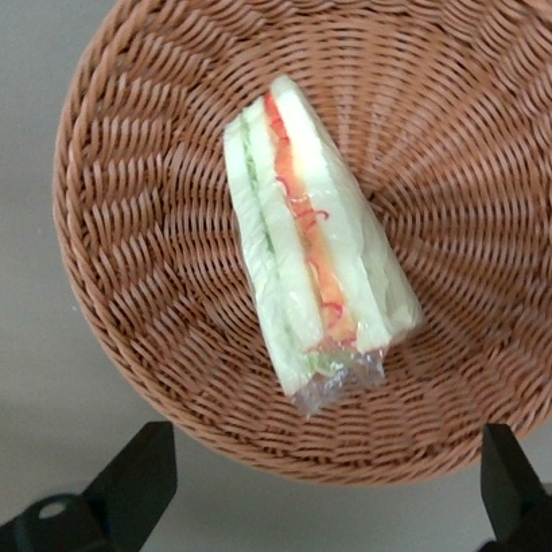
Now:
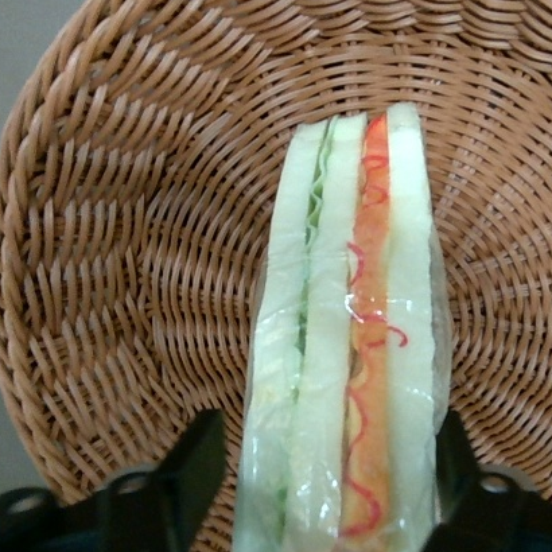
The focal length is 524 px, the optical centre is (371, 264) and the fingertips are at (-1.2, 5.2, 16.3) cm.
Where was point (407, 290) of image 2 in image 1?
[318, 185]
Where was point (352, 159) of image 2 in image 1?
[262, 128]
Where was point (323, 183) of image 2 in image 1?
[251, 152]
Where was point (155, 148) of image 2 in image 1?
[148, 188]
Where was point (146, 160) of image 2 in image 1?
[146, 199]
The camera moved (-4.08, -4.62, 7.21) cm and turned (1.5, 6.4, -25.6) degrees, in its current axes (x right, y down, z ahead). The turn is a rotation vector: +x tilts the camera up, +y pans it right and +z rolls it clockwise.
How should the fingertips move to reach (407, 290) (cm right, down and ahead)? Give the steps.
In image 1: (318, 185)
Lens distortion: small
Corrected for the turn = (318, 185) rotated by (-1.5, -6.4, 25.6) degrees = (297, 169)
Disparity in y = 169 - 290 = -121 px
Pixels from centre = 169 - 264 = -95 px
Depth = (focal length * move down - pixels from centre * move ahead) / disparity = (524 * (-4.62) - (-95) * 7.21) / (-121) = (-2420.88 - (-684.95)) / (-121) = -1735.93 / (-121) = 14.3 cm
Right of the camera = (x - centre x) * depth / focal length = (407 - 371) * 14.3 / 524 = 1.0 cm
Down from the camera = (y - centre y) * depth / focal length = (290 - 264) * 14.3 / 524 = 0.7 cm
Offset = (right, down, depth) - fingertips = (1.0, 0.7, 14.3) - (-1.2, 5.2, 16.3) = (2.2, -4.5, -2.0) cm
Is that point where the fingertips would close? no
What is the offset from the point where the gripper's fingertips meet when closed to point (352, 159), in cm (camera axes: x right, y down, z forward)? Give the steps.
In image 1: (262, 128)
Lens distortion: small
Corrected for the turn = (262, 128) rotated by (-1.5, -6.4, 25.6) degrees = (271, 92)
Disparity in x = 271 - 352 = -81 px
Pixels from centre = 271 - 371 = -100 px
Depth = (focal length * move right - pixels from centre * move ahead) / disparity = (524 * (-4.08) - (-100) * 7.21) / (-81) = (-2137.92 - (-721)) / (-81) = -1416.92 / (-81) = 17.5 cm
Right of the camera = (x - centre x) * depth / focal length = (352 - 371) * 17.5 / 524 = -0.6 cm
Down from the camera = (y - centre y) * depth / focal length = (159 - 264) * 17.5 / 524 = -3.5 cm
Offset = (right, down, depth) - fingertips = (-0.6, -3.5, 17.5) - (-1.2, 5.2, 16.3) = (0.6, -8.7, 1.2) cm
Is that point where the fingertips would close? no
